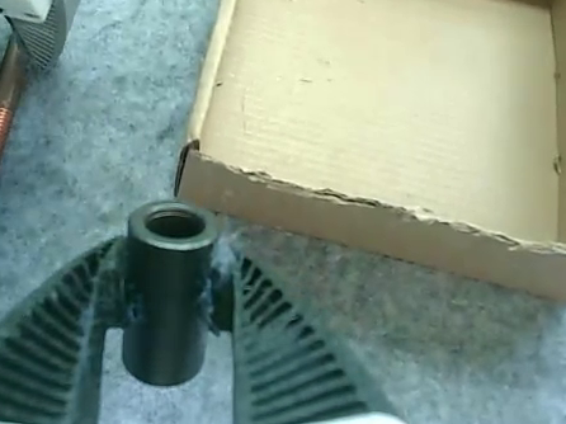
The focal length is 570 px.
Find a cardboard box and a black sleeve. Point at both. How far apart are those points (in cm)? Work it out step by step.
Cardboard box: pixel (350, 216), depth ≈ 17.5 cm
Black sleeve: pixel (169, 315), depth ≈ 11.3 cm
Difference across the image ≈ 5.3 cm
Depth difference = 17.5 - 11.3 = 6.2 cm
Distance = √(difference across the image² + depth difference²) = √(5.3² + 6.2²) = 8.2 cm
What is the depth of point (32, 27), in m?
0.184
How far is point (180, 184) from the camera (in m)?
0.192
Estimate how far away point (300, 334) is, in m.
0.096
